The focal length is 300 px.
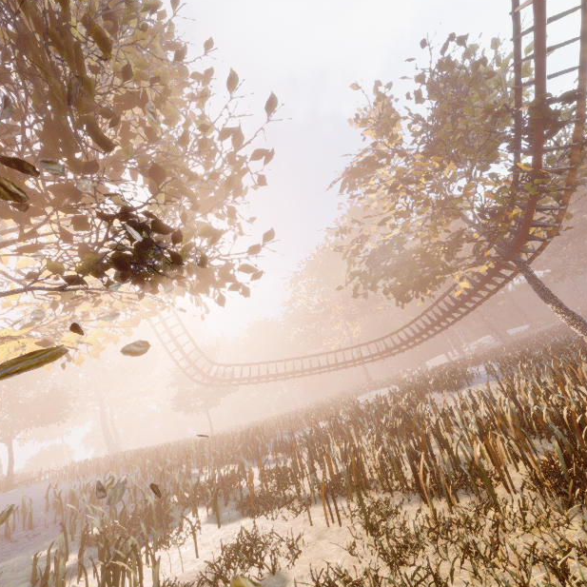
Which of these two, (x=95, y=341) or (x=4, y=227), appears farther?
(x=4, y=227)

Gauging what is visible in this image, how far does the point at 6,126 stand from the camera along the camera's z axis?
4.19m

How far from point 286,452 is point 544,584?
13165 millimetres

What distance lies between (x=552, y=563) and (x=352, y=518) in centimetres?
405

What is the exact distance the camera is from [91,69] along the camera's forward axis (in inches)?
172

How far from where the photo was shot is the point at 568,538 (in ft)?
14.4

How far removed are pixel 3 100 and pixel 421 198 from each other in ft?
54.2

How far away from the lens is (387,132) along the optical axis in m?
16.7

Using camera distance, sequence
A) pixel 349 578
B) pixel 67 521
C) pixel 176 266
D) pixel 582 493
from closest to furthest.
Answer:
1. pixel 349 578
2. pixel 582 493
3. pixel 176 266
4. pixel 67 521

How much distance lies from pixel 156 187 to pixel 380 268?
559 inches

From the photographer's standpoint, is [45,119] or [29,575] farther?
[29,575]

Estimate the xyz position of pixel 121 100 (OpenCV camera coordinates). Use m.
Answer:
(-2.94, -3.30, 5.15)

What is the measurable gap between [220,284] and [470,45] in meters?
20.9

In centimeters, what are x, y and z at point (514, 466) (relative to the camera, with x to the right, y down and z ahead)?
(519, 407, 723)

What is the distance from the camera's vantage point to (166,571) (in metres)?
6.62

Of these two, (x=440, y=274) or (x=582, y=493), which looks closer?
(x=582, y=493)

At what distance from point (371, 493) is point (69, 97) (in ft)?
31.4

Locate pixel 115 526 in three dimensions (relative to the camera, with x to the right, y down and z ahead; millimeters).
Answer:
(-5695, 7442, 9771)

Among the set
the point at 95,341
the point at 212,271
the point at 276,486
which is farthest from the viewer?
the point at 276,486

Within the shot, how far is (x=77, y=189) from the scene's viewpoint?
4.66 m

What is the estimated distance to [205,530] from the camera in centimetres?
838

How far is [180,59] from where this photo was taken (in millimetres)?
5343

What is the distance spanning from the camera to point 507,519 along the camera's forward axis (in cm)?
496
